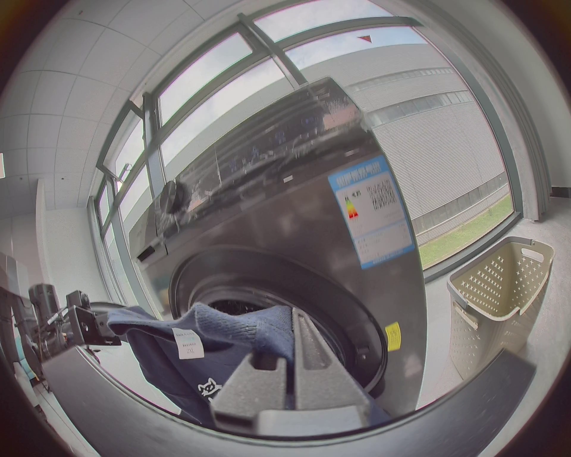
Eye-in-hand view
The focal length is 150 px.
The surface at (365, 331) lies at a distance from the surface at (231, 247) of about 22.7 cm.
Depth-wise, of the surface at (177, 208) and the surface at (240, 140), the nearer is the surface at (240, 140).
Of the surface at (231, 247) and the surface at (376, 309), the one farther from the camera is the surface at (231, 247).
From the lens, the surface at (233, 252) is about 21.6 cm away.
Taking depth into account, the surface at (253, 275) and the surface at (376, 309) are 17.4 cm apart.
